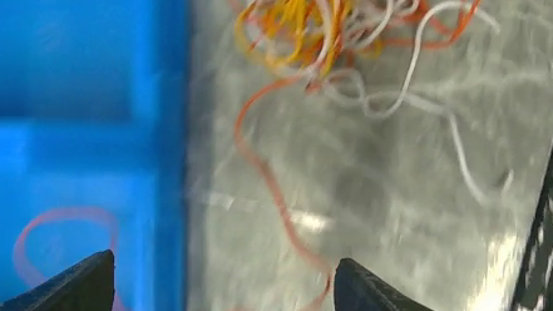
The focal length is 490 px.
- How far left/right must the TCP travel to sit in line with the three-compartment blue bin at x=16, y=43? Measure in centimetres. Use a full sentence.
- The arm's lateral step to align the jaws with the three-compartment blue bin at x=16, y=43 is 15.9 cm left.
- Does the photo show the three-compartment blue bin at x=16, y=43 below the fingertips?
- No.
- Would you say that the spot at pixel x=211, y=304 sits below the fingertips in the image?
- Yes.
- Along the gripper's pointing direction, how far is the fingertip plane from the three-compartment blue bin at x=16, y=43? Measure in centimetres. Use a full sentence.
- The remaining forward travel before the fingers are even with the three-compartment blue bin at x=16, y=43 is 23.0 cm.
